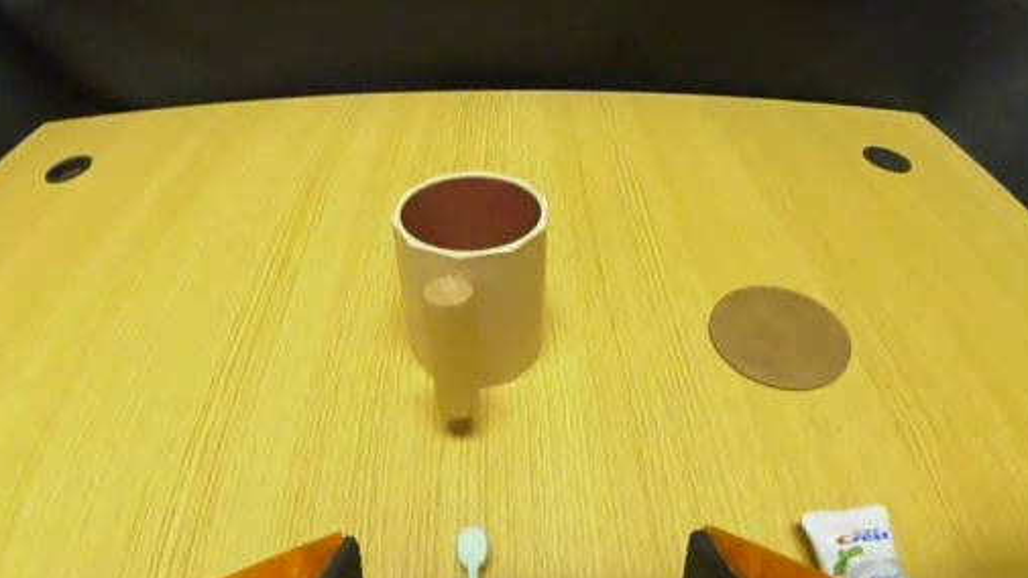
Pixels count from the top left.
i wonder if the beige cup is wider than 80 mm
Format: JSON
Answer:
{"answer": false}
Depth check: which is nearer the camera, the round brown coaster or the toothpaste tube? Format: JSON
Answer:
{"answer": "toothpaste tube"}
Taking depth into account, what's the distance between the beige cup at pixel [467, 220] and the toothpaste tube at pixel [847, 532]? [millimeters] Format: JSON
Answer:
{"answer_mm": 243}
